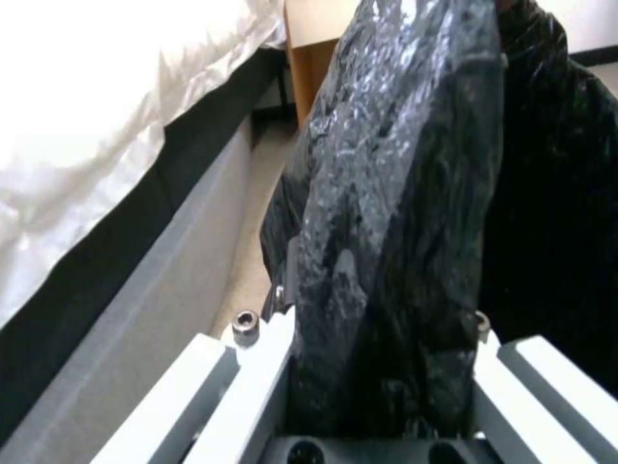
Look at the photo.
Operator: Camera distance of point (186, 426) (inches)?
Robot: Somewhere near 2.6 in.
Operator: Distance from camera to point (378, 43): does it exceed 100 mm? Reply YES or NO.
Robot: NO.
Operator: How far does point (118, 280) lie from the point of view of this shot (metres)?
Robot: About 0.436 m from the camera.
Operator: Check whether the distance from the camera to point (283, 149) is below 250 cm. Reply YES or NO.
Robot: YES.
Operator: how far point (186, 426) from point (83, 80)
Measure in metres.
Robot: That's roughly 0.356 m.
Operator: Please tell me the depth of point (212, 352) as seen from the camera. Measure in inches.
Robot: Looks like 3.2 in.
